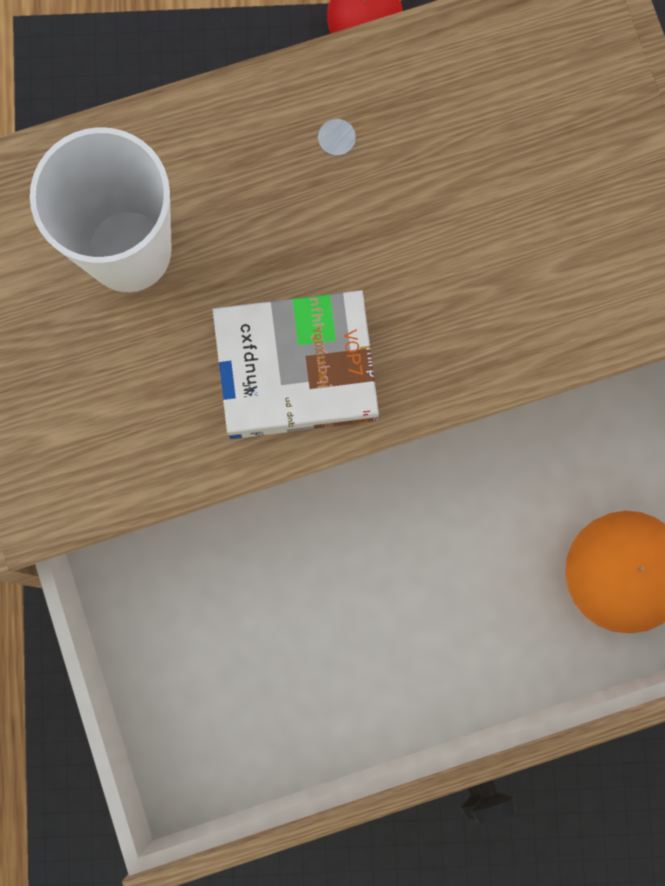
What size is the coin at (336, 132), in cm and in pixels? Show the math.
Real span ≈ 2.3 cm
Opposite edges: (336, 118), (336, 156)
Apparent span = 156 − 118 = 38 px
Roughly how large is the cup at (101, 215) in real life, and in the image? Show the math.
Real span ≈ 7.2 cm
Opposite edges: (69, 259), (153, 149)
Apparent span = √((153 − 69)² + (259 − 149)²) = 138 px
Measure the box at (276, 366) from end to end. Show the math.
Real span ≈ 8.6 cm
Opposite edges: (220, 374), (371, 355)
Apparent span = √((371 − 220)² + (374 − 355)²) = 152 px
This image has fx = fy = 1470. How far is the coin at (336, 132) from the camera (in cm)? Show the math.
Distance = focal length × real span / apparent span = 1470 × 2.3 / 38 = 89.0 cm
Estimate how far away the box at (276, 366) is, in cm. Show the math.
Distance = focal length × real span / apparent span = 1470 × 8.6 / 152 = 83.2 cm
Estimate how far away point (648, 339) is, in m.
0.869
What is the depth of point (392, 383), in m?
0.865
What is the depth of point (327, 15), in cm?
145.9
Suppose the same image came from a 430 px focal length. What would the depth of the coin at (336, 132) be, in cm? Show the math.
Distance = focal length × real span / apparent span = 430 × 2.3 / 38 = 26.0 cm
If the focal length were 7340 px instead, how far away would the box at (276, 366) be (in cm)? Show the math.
Distance = focal length × real span / apparent span = 7340 × 8.6 / 152 = 415.3 cm
